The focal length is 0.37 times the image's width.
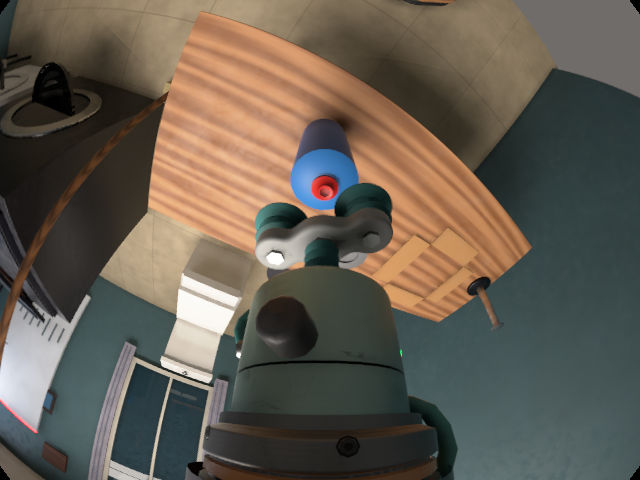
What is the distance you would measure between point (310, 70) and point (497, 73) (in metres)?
1.319

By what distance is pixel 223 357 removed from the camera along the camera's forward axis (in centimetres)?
240.6

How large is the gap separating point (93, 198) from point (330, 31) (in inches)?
53.18

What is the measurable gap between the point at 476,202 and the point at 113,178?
1.464 meters

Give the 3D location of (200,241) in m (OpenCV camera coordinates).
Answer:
(-0.885, 0.011, 1.596)

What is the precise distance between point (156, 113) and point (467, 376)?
2.056 m

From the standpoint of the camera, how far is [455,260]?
22.18 inches

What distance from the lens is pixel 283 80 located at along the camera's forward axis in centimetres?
31.0

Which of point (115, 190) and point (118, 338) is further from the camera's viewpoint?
point (118, 338)

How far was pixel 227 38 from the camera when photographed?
0.255 m

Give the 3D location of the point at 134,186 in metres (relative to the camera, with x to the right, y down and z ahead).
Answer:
(-1.131, -0.326, 1.103)

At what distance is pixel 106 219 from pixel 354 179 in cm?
136.4

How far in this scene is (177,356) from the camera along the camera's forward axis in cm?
135.1

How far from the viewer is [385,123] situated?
0.354 metres

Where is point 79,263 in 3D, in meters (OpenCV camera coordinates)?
(-1.194, 0.117, 0.731)

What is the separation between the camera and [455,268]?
58.4 centimetres

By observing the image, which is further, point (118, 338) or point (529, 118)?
point (118, 338)

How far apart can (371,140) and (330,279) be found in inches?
14.57

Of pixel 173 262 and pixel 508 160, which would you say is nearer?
pixel 508 160

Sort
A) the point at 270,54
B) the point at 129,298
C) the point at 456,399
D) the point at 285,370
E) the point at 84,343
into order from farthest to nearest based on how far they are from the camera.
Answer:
the point at 129,298, the point at 84,343, the point at 456,399, the point at 270,54, the point at 285,370

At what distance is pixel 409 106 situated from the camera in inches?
40.53

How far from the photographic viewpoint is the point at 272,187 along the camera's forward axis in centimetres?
43.8

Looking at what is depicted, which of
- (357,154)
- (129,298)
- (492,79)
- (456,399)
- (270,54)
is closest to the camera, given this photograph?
(270,54)
